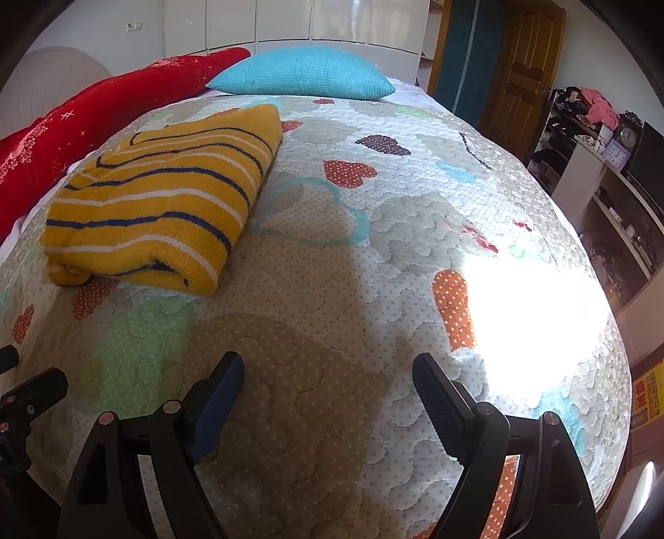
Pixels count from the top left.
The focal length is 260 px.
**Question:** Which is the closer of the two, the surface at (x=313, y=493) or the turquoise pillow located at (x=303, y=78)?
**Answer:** That's the surface at (x=313, y=493).

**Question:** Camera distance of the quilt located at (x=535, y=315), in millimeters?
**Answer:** Maybe 148 mm.

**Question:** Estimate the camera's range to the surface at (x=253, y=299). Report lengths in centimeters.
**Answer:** Around 14.2 cm.

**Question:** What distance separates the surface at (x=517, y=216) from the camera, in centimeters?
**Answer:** 22.2 cm.

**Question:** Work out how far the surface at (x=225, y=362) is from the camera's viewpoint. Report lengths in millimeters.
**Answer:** The camera is 99 mm from the surface at (x=225, y=362).

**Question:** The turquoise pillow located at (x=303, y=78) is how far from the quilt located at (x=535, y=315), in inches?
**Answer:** It's about 23.0 in.

